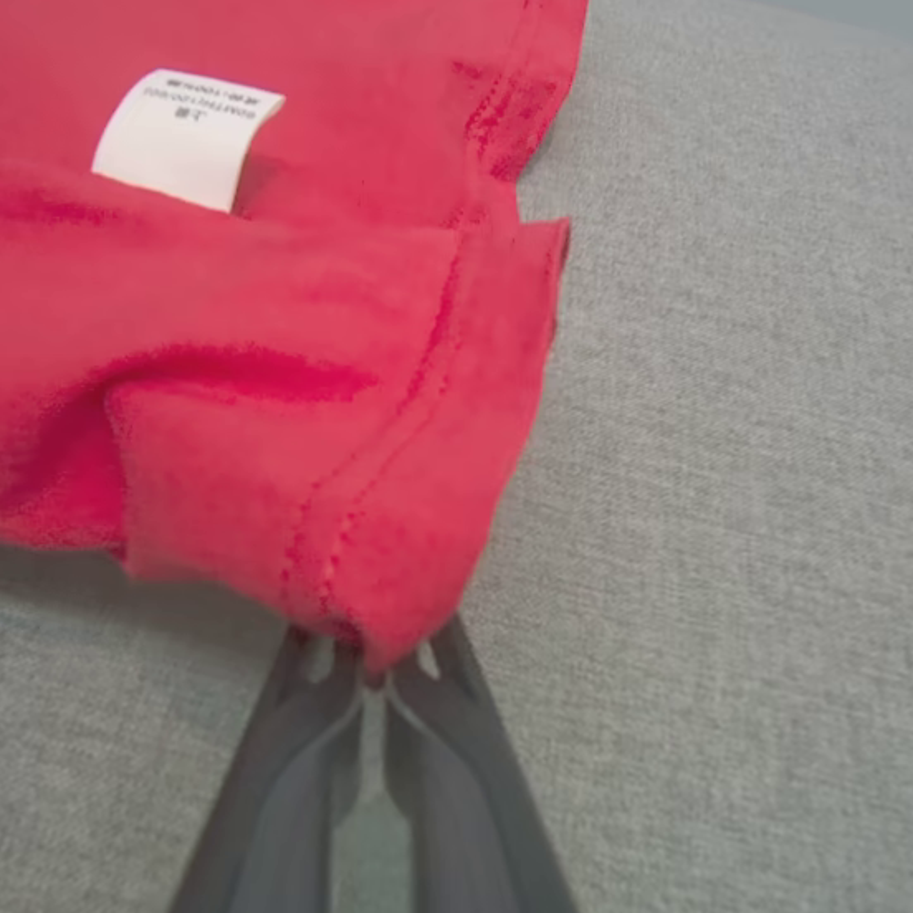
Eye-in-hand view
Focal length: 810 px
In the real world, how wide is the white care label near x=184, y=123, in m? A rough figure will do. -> 0.02 m
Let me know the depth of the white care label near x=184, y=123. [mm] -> 139 mm
